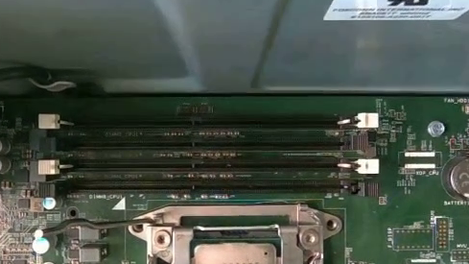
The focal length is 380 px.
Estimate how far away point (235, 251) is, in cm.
17.6
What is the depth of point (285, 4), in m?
0.077
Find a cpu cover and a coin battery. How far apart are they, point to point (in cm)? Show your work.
Cpu cover: pixel (223, 228), depth ≈ 17.9 cm
Coin battery: pixel (468, 177), depth ≈ 18.0 cm
Offset across the image ≈ 12.0 cm
Depth offset = 18.0 - 17.9 = 0.1 cm
Distance = √(offset across the image² + depth offset²) = √(12.0² + 0.1²) = 12.0 cm
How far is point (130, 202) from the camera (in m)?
0.184
